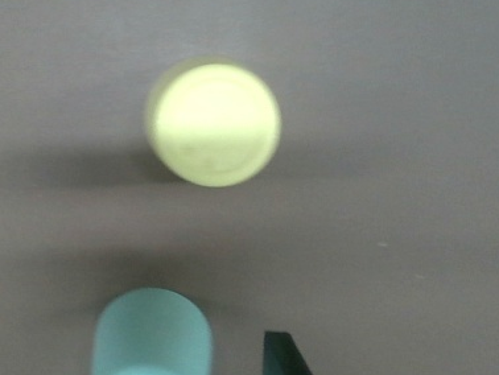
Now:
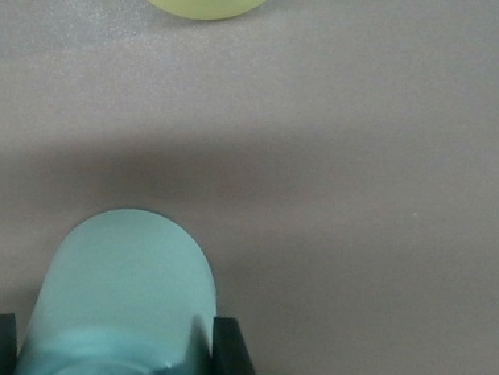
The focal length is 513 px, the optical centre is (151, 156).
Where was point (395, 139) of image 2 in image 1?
[309, 261]
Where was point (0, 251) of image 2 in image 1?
[55, 305]
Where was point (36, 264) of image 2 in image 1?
[76, 315]
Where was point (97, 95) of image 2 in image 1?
[126, 216]
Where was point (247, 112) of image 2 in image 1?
[219, 236]
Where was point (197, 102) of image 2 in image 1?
[188, 226]
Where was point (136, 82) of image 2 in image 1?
[152, 211]
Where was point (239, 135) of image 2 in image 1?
[212, 249]
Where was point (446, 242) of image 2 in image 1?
[336, 327]
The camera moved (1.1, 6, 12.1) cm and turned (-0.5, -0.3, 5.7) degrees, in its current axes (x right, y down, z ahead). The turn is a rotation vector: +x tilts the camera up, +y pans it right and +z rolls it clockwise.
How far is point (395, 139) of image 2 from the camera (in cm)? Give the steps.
Match in image 1: (309, 261)
Lens distortion: small
Without the rotation = (309, 261) rotated by (0.5, 0.3, -5.7) degrees = (321, 240)
Shift in y = 240 - 139 = 101 px
Pixels from centre = 240 - 156 = 84 px
Depth = (focal length * move down - pixels from centre * move ahead) / shift = (513 * 6 - 84 * 12.1) / 101 = (3078 - 1016.4) / 101 = 2061.6 / 101 = 20.4 cm
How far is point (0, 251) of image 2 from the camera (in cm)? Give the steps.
Match in image 1: (55, 305)
Lens distortion: small
Without the rotation = (55, 305) rotated by (0.5, 0.3, -5.7) degrees = (73, 309)
Shift in x = 73 - 0 = 73 px
Pixels from centre = 73 - 151 = -78 px
Depth = (focal length * move right - pixels from centre * move ahead) / shift = (513 * 1.1 - (-78) * 12.1) / 73 = (564.3 - (-943.8)) / 73 = 1508.1 / 73 = 20.7 cm
